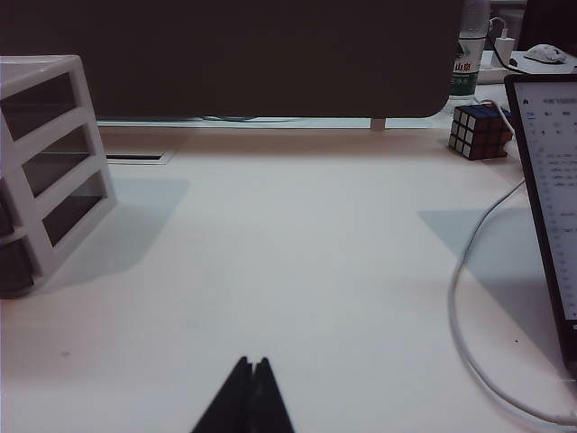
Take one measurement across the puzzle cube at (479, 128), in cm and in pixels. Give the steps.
Real size ≈ 7.6 cm
Edge pixels: (478, 105), (481, 159)
Size in the image = √((481 - 478)² + (159 - 105)²) = 54 px
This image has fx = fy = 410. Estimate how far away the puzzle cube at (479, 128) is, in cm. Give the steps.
Depth = focal length × real size / size in the image = 410 × 7.6 / 54 = 57.7 cm
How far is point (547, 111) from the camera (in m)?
0.304
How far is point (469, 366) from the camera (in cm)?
28.0
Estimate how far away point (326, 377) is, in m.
0.272
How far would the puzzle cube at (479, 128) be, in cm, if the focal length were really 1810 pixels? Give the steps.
Depth = focal length × real size / size in the image = 1810 × 7.6 / 54 = 254.7 cm
